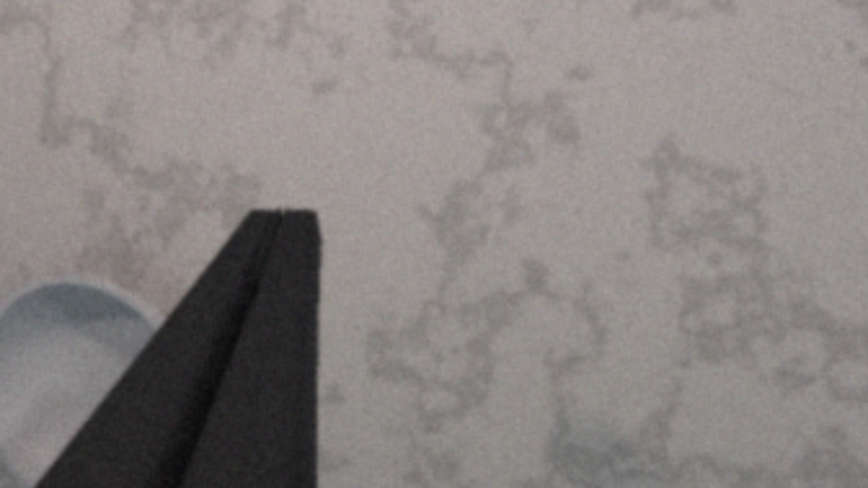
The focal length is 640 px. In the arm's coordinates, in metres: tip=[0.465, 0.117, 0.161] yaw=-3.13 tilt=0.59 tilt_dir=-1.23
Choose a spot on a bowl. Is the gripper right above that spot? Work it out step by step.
Bowl: pixel (55, 365)
Spot straight below the gripper: (409, 175)
Gap right in the image ≈ -0.162 m
Gap up in the image ≈ -0.092 m
Image right, in the arm's axes = (cos(yaw), sin(yaw)) = (cos(-3.13), sin(-3.13)) = (-1.000, -0.012)
Image up, in the arm's axes = (-sin(yaw), cos(yaw)) = (0.012, -1.000)
Move = gap right × image right + gap up × image up = -0.162 × (-1.000, -0.012) + (-0.092) × (0.012, -1.000) = (0.161, 0.094) m
Goal = tip + move = (0.465, 0.117) + (0.161, 0.094) = (0.626, 0.211) m
Distance to move = √(0.161² + 0.094²) = 0.186 m
Lined up (within 0.02 m)? 0.186 ≥ 0.02, so no
